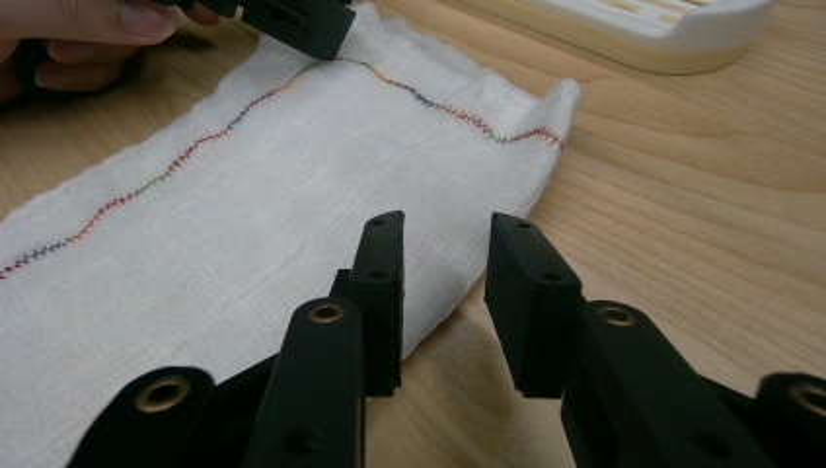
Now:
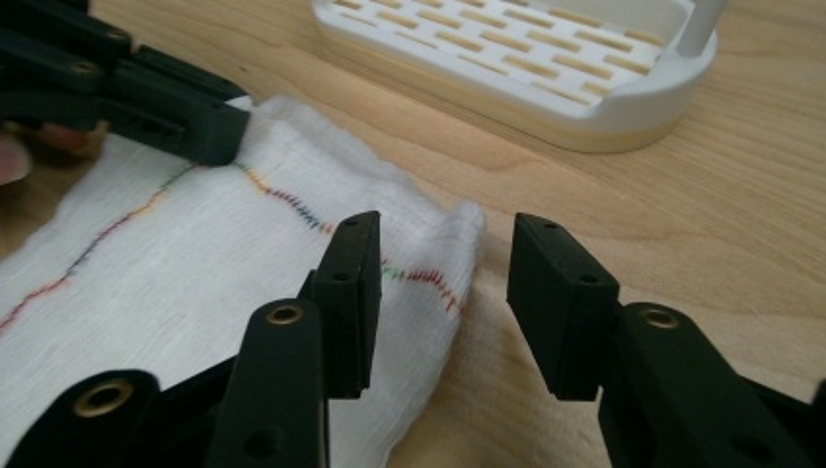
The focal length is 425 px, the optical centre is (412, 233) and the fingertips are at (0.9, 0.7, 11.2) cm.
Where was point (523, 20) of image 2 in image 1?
out of view
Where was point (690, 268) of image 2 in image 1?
[745, 157]
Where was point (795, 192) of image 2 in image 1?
out of view
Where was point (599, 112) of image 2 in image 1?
[675, 31]
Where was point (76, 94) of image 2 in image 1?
out of view
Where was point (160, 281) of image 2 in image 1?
[305, 134]
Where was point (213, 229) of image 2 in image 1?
[348, 101]
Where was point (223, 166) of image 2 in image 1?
[347, 62]
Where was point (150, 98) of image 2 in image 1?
out of view
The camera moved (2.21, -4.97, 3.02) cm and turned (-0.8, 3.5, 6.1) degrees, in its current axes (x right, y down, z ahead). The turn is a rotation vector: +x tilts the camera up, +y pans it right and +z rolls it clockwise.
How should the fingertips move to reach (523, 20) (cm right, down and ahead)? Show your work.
Same point in image 1: out of view, so can't triangulate
Depth by eye ≈ 17.2 cm
Right of the camera = (x - centre x) · depth / focal length = (523 - 412) · 17.2 / 425 = 4.5 cm
Down from the camera = (y - centre y) · depth / focal length = (20 - 233) · 17.2 / 425 = -8.6 cm
Offset = (right, down, depth) - fingertips = (4.5, -8.6, 17.2) - (0.9, 0.7, 11.2) = (3.6, -9.3, 6.0) cm
Would closing now pinch that exact spot? no
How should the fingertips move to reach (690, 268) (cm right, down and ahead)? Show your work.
Same point in image 1: (745, 157)
Lens distortion: small
Without the rotation = (745, 157) rotated by (0.8, -3.5, -6.1) degrees = (696, 122)
Parallax in y = 122 - 268 = -146 px
Pixels from centre = 122 - 233 = -111 px
Depth = (focal length · move down - pixels from centre · move ahead) / parallax = (425 · (-4.97) - (-111) · 3.02) / (-146) = (-2112.25 - (-335.22)) / (-146) = -1777.03 / (-146) = 12.2 cm
Right of the camera = (x - centre x) · depth / focal length = (690 - 412) · 12.2 / 425 = 8.0 cm
Down from the camera = (y - centre y) · depth / focal length = (268 - 233) · 12.2 / 425 = 1.0 cm
Offset = (right, down, depth) - fingertips = (8.0, 1.0, 12.2) - (0.9, 0.7, 11.2) = (7.1, 0.3, 1.0) cm
Would closing now pinch that exact spot? no
